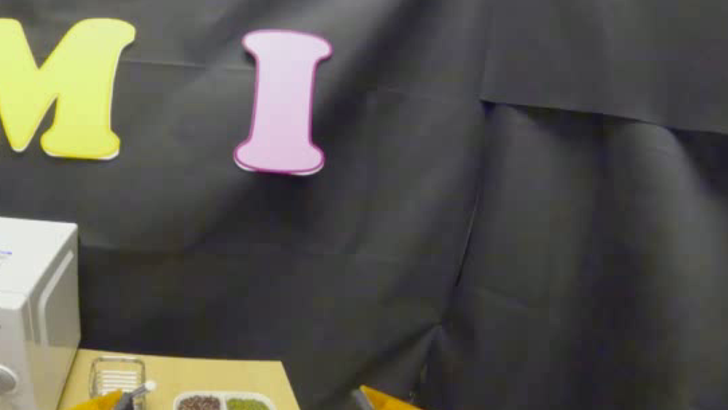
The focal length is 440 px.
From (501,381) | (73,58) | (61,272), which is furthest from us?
(501,381)

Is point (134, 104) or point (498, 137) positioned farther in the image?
point (498, 137)

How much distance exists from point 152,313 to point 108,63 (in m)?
0.58

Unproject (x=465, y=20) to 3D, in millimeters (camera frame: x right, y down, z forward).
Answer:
(259, -463, 879)

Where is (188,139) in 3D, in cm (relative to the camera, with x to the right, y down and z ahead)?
(-31.8, -14.4, 74.1)

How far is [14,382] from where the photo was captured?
0.32m

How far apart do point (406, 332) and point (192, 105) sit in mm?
738

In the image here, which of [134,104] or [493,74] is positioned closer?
[134,104]

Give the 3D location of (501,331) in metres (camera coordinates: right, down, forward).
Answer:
(0.305, 0.285, 0.840)

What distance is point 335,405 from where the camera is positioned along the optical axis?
38.11 inches

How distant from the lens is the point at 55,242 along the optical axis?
0.50 metres

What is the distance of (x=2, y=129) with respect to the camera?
58.0cm

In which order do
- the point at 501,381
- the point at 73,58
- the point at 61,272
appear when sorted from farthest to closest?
the point at 501,381 > the point at 73,58 > the point at 61,272

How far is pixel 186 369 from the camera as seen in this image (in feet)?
2.12

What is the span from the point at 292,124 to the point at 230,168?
15.3 cm

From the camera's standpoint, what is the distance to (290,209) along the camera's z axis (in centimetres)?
83.0

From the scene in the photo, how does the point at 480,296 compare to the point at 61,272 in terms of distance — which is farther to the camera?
the point at 480,296

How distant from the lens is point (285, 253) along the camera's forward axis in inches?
33.20

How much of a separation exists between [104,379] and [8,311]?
0.815 ft

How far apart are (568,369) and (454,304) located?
0.35 m

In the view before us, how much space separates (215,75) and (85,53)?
262 mm

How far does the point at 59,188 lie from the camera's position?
2.135ft

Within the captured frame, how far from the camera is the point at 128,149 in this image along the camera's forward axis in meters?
0.70
